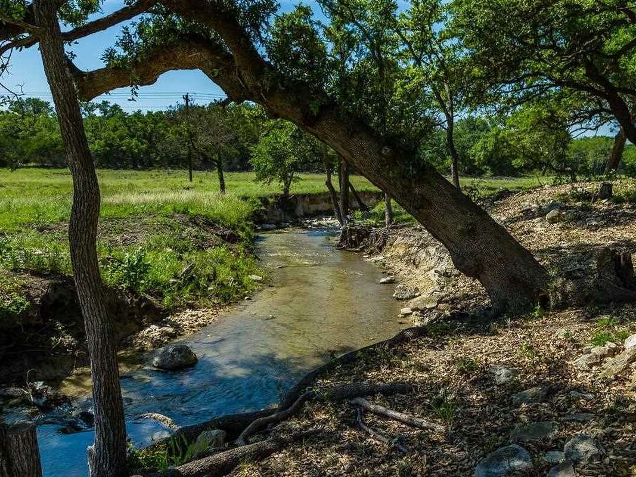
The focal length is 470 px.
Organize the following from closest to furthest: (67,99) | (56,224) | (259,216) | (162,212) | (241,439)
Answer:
(67,99) < (241,439) < (56,224) < (162,212) < (259,216)

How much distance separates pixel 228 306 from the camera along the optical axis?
13650mm

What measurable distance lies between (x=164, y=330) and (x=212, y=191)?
2714 cm

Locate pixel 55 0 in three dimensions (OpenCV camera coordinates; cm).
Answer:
(-245, -222, 430)

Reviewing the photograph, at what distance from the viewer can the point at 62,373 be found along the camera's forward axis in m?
8.82

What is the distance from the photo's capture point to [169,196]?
26789 millimetres

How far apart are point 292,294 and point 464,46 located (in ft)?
28.0

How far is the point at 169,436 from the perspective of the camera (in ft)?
19.6

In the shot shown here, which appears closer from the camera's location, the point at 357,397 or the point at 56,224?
the point at 357,397

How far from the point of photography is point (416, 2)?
16.0 m

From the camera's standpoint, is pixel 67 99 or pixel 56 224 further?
pixel 56 224

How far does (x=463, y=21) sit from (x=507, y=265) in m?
6.86

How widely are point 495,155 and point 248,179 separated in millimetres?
27984

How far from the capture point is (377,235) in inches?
894

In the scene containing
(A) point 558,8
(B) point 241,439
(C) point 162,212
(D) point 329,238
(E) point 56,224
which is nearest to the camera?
(B) point 241,439

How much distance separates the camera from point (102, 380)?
15.4 feet

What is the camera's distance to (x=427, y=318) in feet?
36.0

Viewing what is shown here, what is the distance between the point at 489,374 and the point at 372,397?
1.43m

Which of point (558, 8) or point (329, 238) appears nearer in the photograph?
point (558, 8)

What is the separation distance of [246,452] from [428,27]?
1590cm

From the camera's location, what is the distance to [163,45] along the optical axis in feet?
25.6

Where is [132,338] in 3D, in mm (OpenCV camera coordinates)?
(-4384, 2353, 10906)

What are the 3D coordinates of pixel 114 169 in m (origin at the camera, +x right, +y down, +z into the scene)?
(-33.44, -11.41, 76.04)
